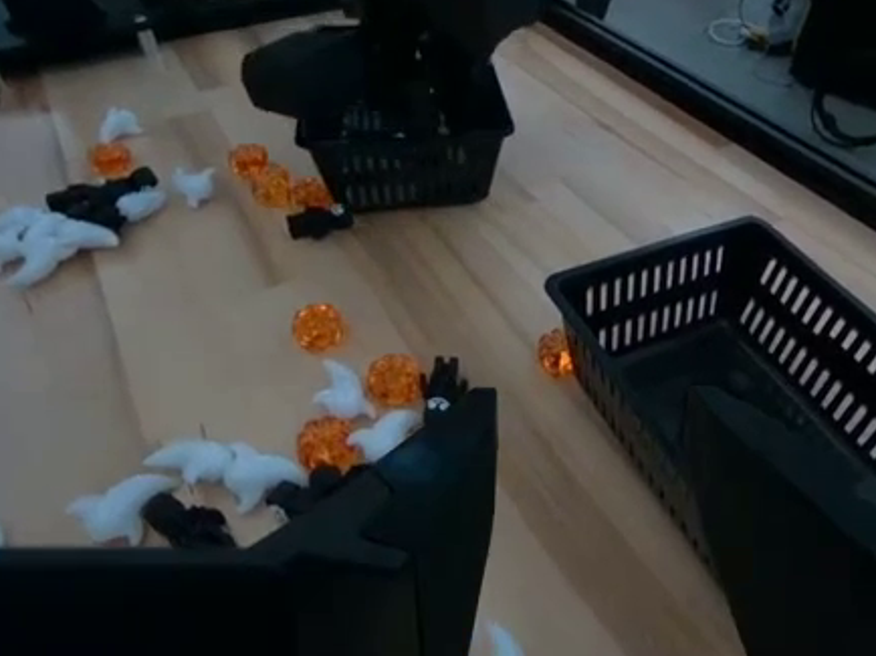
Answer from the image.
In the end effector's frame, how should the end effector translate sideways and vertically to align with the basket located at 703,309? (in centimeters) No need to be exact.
Right: 7 cm, then down: 6 cm.
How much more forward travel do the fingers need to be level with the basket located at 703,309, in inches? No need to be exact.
8 in.
